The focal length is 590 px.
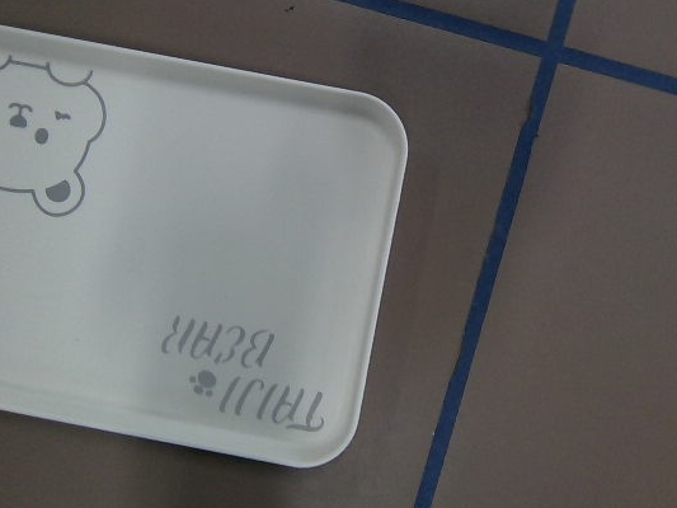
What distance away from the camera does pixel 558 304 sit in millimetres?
355

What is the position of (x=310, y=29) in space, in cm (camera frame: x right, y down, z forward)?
(-1.7, -13.6, 35.5)

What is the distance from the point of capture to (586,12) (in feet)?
1.155

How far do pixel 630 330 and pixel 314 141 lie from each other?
0.736 ft

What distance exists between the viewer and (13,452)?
0.363 m

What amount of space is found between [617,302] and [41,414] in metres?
0.355

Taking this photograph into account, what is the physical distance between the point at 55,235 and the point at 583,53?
0.340 meters

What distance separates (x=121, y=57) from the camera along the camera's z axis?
13.96 inches

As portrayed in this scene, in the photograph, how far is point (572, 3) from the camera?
352 millimetres

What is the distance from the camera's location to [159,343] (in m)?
0.360

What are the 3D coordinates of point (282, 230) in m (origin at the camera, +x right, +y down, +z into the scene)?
(-0.034, -0.014, 0.357)

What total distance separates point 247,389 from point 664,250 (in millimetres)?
268

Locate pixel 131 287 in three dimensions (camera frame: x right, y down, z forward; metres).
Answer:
(-0.126, 0.020, 0.360)

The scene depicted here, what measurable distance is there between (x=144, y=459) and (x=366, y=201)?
0.208 m

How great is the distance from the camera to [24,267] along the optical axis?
1.184 ft

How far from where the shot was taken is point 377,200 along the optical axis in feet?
1.164

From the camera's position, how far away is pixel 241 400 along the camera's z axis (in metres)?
0.360

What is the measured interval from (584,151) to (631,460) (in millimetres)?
191
